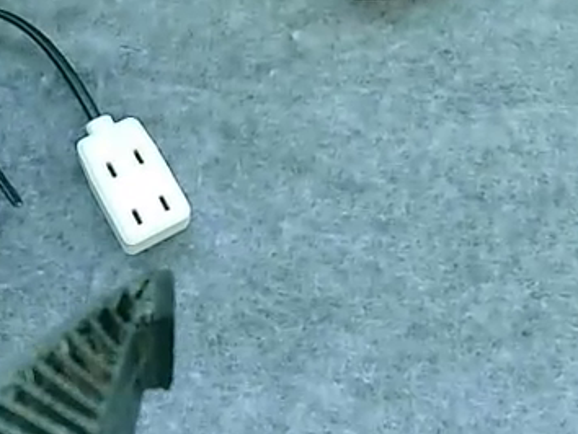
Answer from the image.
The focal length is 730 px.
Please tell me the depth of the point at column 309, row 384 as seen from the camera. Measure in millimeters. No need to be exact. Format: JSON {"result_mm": 292}
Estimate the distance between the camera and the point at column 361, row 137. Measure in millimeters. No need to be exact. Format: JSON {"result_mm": 302}
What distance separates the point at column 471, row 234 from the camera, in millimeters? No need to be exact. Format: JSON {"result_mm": 298}
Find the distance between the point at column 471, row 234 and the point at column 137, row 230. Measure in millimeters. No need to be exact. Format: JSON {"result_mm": 130}
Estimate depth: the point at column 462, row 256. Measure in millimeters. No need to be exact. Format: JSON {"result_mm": 297}
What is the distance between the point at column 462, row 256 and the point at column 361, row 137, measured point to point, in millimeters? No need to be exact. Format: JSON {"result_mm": 61}
